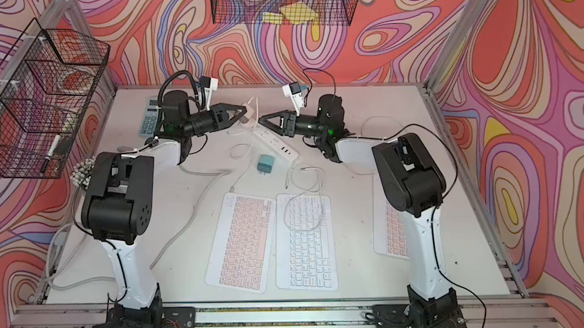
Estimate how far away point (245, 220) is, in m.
0.91
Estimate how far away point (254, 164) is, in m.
1.01
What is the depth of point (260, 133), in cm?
106.6
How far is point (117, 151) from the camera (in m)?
1.03
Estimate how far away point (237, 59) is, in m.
1.19
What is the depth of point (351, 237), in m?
0.88
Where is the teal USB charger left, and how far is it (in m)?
(265, 164), 0.999 m
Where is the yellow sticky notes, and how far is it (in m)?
(296, 13), 0.933 m
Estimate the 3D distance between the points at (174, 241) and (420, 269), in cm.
58.0
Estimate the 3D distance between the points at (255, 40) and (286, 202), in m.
0.54
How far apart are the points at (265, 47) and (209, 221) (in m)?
0.60
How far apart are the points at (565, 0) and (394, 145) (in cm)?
50.6
